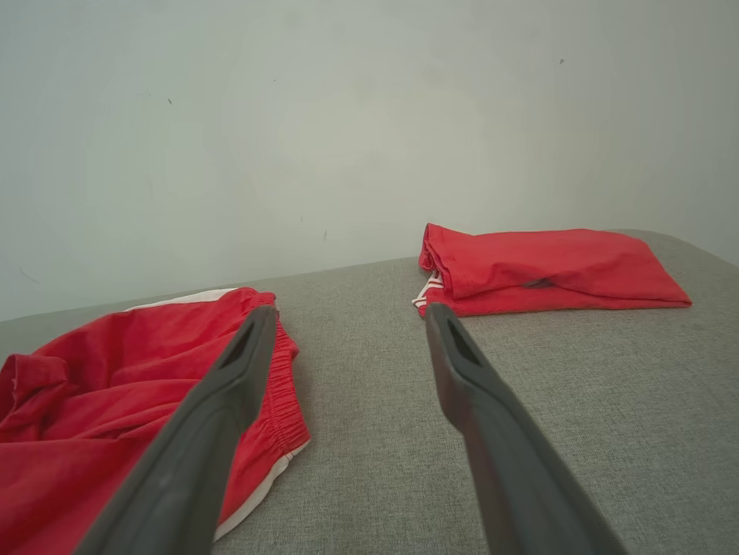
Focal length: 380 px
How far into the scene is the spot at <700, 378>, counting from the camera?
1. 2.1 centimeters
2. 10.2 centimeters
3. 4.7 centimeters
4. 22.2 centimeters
4
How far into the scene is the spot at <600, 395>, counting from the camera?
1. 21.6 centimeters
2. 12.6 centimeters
1
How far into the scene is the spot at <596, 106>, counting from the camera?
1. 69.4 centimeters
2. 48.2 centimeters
2
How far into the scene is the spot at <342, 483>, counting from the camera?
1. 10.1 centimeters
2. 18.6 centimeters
2
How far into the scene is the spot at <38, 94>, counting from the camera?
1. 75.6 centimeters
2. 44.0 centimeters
2
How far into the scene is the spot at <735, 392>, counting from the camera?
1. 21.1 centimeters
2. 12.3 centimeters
1
